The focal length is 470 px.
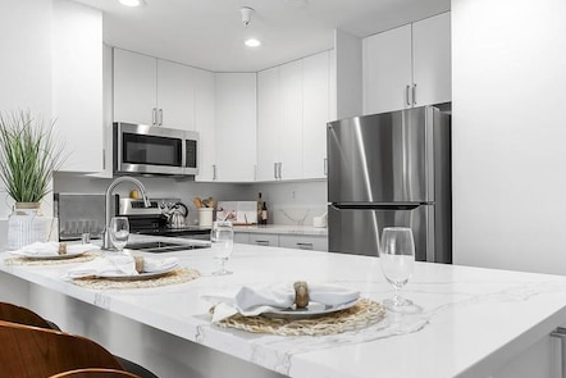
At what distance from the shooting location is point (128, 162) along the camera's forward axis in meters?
3.92

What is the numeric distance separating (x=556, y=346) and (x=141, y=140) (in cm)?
357

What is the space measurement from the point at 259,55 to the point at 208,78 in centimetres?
69

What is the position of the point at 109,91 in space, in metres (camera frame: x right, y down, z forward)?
(-1.41, -0.79, 3.95)

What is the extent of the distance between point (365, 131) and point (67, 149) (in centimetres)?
190

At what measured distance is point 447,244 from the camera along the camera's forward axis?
2.87 m

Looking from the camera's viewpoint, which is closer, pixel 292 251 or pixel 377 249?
pixel 292 251

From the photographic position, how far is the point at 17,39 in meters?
2.83

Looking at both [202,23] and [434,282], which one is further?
[202,23]

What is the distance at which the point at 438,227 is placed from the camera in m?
2.81

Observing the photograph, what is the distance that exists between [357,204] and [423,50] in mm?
1195

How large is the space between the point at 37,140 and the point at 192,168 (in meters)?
1.68

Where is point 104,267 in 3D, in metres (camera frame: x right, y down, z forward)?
(-0.54, 0.24, 1.46)

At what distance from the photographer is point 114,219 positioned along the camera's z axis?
2.02 meters

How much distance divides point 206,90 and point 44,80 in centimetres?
189

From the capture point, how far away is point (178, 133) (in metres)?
4.30

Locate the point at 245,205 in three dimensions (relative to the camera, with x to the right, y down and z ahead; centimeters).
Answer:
(-39, 18, 495)

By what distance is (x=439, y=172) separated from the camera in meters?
2.85

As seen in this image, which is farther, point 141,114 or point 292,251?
point 141,114

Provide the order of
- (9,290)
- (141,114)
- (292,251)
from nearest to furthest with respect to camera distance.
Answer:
(292,251), (9,290), (141,114)

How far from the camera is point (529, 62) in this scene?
2.47 meters

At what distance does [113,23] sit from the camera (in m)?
3.50

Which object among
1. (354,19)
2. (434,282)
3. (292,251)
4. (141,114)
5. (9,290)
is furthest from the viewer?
(141,114)
